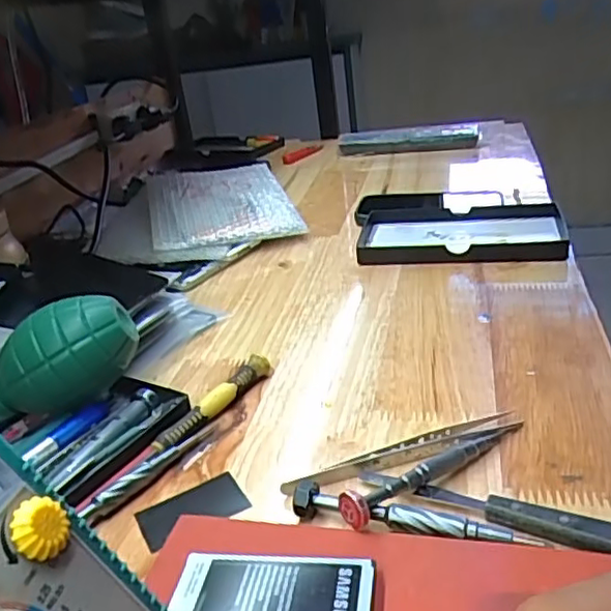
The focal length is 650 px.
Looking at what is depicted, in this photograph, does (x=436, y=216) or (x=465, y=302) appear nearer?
(x=465, y=302)

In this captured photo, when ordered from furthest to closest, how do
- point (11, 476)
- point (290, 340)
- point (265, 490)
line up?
point (290, 340), point (265, 490), point (11, 476)

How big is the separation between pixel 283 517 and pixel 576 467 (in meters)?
0.145

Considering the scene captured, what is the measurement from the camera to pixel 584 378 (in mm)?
389

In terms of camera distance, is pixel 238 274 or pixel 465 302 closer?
pixel 465 302

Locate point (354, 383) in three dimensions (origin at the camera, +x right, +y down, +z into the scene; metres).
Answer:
(0.031, 0.049, 0.408)

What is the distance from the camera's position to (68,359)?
1.186 ft

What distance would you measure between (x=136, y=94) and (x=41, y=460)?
2.670ft

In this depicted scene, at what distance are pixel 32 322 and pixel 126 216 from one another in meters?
0.368

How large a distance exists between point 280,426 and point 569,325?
0.701 feet

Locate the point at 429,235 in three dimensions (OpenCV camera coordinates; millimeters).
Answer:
(120, -68, 634)

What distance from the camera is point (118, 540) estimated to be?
0.314 meters

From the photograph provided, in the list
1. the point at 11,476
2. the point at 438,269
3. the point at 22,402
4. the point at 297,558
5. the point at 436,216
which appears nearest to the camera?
the point at 11,476

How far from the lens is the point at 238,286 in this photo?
57.9 cm

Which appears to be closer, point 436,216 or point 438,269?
point 438,269

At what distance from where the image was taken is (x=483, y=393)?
38.6 centimetres

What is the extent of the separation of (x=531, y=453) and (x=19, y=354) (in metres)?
0.281

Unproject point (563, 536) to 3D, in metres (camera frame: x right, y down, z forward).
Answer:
(0.108, 0.097, 0.274)

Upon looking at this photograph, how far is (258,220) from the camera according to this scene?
0.660 meters

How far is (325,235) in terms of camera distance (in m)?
0.669

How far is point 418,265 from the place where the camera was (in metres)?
0.573

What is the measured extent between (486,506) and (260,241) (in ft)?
1.304

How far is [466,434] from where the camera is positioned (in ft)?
1.128
